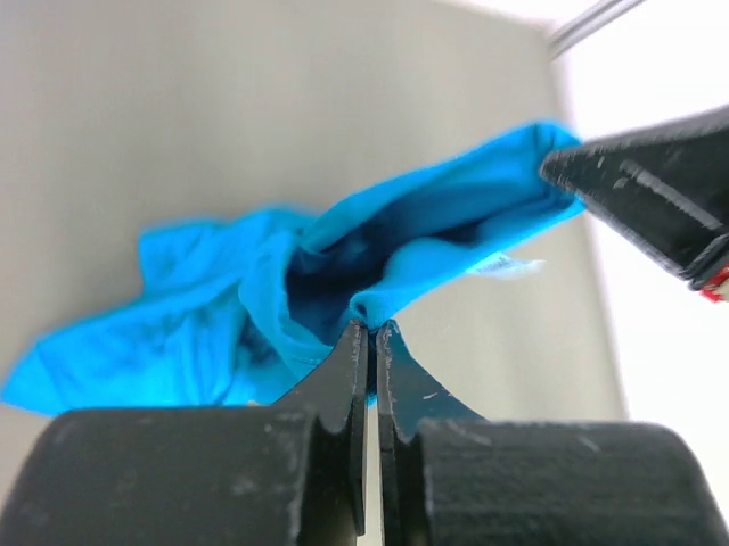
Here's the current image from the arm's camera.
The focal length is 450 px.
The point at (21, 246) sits 14 inches from the camera.
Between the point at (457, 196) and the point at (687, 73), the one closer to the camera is the point at (457, 196).
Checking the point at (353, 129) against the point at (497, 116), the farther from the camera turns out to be the point at (497, 116).
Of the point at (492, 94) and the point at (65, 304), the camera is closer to the point at (65, 304).
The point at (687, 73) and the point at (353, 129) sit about 20 inches from each other.
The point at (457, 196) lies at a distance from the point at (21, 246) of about 14 inches.
